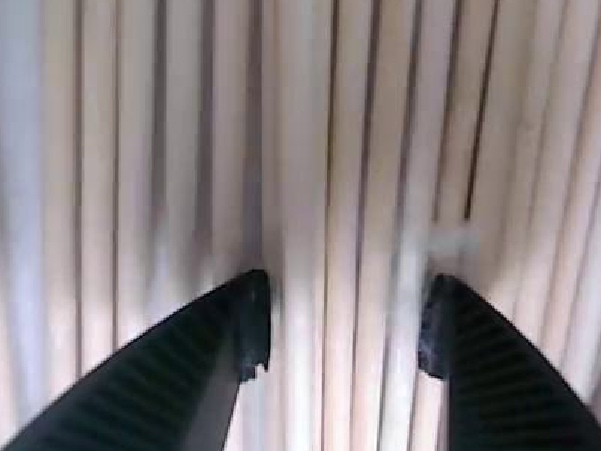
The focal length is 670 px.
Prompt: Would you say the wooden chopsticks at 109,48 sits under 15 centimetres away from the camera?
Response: yep

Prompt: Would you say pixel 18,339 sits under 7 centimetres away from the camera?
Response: nope

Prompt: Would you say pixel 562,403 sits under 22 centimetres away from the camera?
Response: yep

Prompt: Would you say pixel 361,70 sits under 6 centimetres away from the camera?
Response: nope

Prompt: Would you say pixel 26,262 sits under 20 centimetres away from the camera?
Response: yep

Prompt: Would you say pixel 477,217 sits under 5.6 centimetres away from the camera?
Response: nope

